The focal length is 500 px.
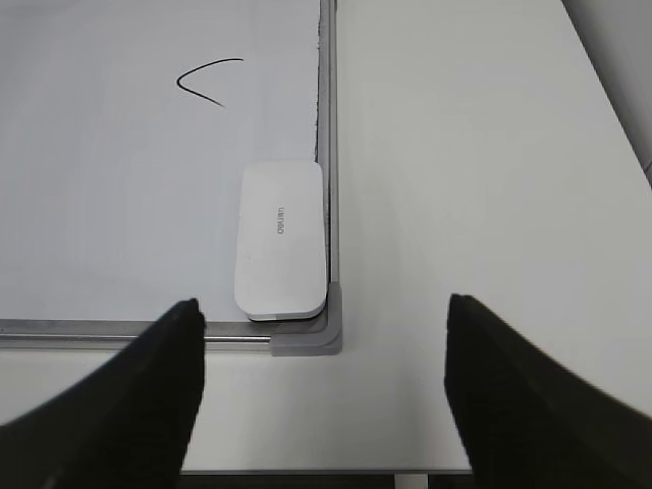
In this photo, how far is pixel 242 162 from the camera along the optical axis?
43.2 cm

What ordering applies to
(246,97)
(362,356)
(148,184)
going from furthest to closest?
1. (246,97)
2. (148,184)
3. (362,356)

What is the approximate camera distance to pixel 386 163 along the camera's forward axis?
44.4 centimetres

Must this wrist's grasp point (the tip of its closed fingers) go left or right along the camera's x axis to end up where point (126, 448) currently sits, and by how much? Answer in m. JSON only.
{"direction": "left", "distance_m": 0.029}

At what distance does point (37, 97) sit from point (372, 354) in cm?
39.7

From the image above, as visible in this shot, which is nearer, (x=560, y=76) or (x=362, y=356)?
(x=362, y=356)

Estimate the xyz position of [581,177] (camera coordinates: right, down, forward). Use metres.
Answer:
(0.220, -0.042, 0.438)

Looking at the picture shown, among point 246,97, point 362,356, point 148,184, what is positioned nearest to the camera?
point 362,356

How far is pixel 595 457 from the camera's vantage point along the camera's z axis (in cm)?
6.1

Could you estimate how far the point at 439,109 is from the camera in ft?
1.600

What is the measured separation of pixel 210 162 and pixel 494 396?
37.5cm

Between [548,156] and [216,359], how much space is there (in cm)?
33.3

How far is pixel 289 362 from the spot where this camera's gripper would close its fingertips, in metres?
0.227

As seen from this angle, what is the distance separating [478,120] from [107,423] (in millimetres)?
461

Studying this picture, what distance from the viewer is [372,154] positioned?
1.478ft

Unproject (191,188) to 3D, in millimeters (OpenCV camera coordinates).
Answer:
(-113, -31, 414)

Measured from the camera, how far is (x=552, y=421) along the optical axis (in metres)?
0.071

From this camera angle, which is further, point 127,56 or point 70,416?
point 127,56

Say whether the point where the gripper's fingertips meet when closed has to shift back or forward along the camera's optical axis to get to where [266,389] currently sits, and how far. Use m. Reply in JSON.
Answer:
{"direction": "forward", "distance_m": 0.206}

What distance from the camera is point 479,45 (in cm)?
54.8

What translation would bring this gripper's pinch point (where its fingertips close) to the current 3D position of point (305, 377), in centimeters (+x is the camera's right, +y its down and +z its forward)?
(-1.4, 7.5, 21.0)

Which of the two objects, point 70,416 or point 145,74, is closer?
point 70,416

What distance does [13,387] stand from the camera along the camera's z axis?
32.5 centimetres

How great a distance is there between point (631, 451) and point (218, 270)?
1.073 ft

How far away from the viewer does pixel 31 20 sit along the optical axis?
55.5 cm

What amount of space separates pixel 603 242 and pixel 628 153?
0.113 meters

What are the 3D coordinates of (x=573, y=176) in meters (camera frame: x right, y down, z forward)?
(0.213, -0.043, 0.438)
